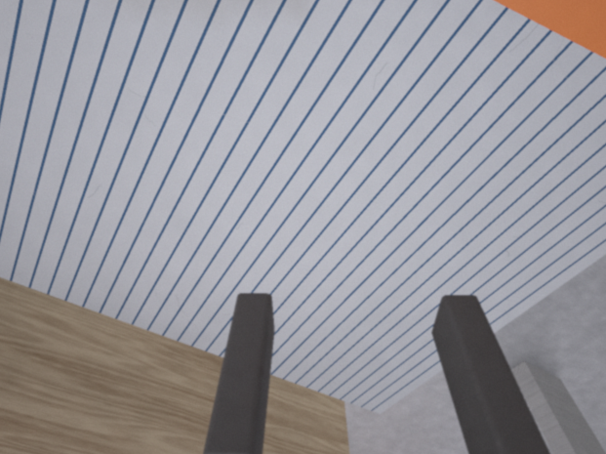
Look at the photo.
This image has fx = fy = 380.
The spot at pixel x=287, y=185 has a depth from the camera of 29.7 cm.
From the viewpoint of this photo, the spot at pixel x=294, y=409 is 52.7 cm away.
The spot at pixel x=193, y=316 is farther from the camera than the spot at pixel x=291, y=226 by 6.4 cm.
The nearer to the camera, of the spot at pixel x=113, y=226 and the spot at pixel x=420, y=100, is the spot at pixel x=420, y=100.
